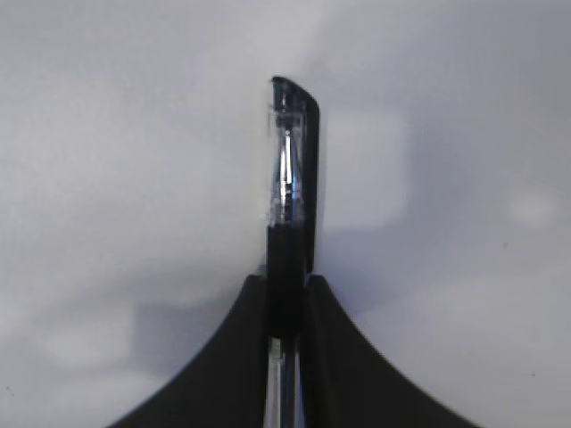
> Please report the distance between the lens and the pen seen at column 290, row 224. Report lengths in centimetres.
~11.1 centimetres
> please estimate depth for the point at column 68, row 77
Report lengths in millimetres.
~112 millimetres
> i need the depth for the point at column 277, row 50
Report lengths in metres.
~0.116 metres
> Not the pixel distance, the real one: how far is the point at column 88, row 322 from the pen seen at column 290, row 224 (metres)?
~0.062 metres
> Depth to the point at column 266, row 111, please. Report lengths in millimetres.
~117 millimetres
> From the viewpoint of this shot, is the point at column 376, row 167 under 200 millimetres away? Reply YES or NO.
YES
